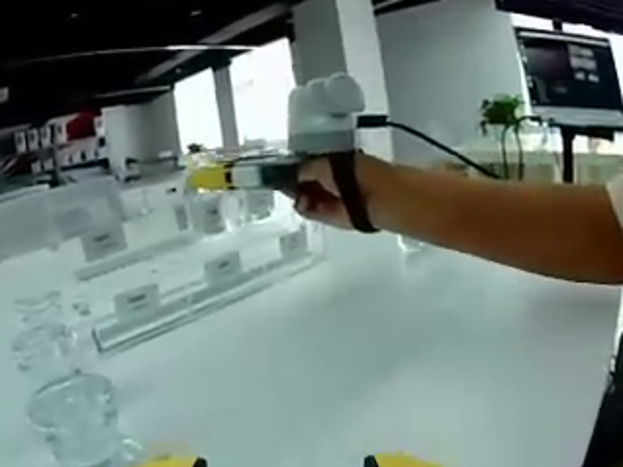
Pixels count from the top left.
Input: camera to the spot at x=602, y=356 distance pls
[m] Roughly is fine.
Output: 0.25
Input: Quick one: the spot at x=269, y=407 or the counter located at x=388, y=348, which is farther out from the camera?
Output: counter located at x=388, y=348
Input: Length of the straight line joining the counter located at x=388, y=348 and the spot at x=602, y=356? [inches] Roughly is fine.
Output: 7
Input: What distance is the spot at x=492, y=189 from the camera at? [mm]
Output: 344
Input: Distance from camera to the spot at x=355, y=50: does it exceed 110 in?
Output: Yep.
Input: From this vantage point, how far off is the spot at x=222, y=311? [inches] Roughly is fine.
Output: 17
